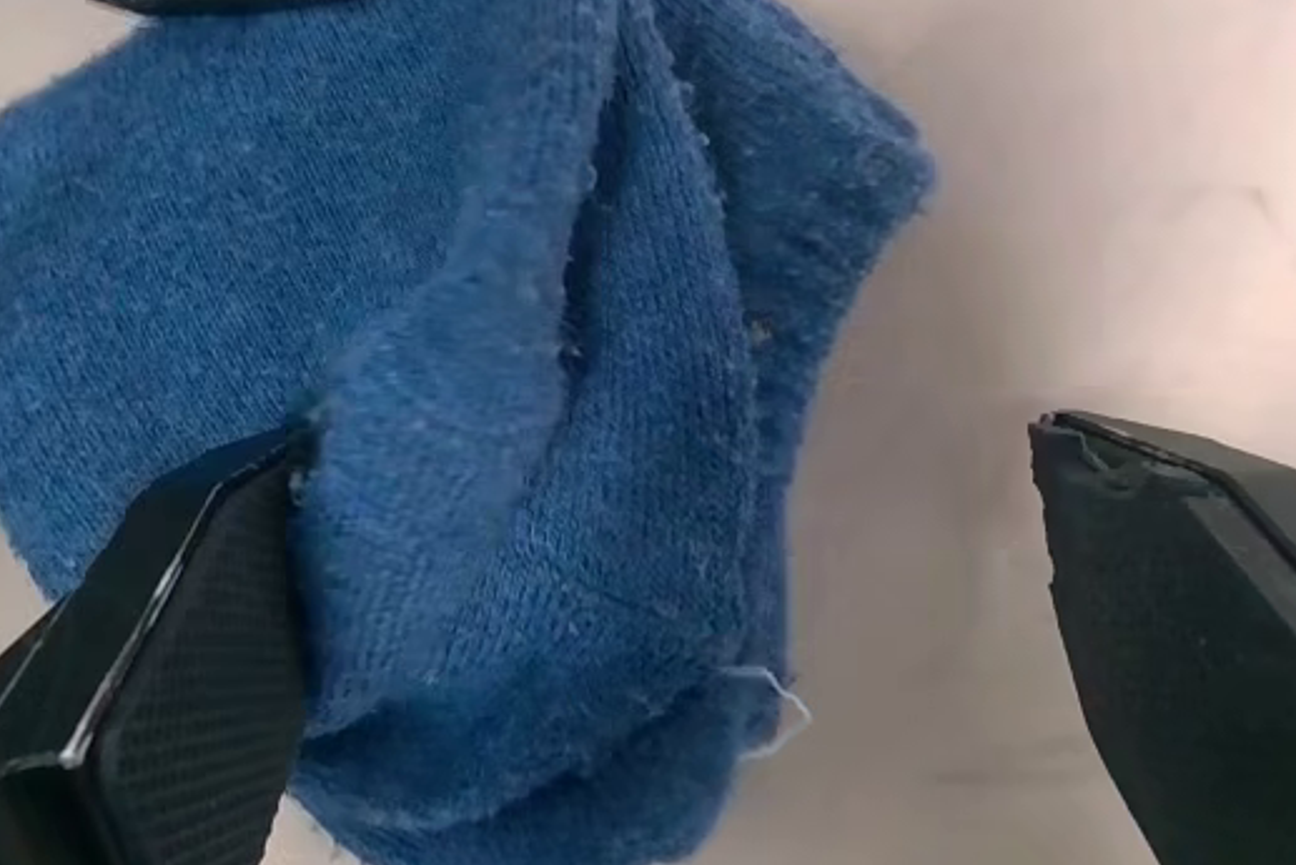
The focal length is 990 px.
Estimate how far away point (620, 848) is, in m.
0.094
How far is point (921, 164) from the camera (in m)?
0.095
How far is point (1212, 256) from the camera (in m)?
0.106
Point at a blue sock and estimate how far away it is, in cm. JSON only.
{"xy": [485, 472], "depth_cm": 8.3}
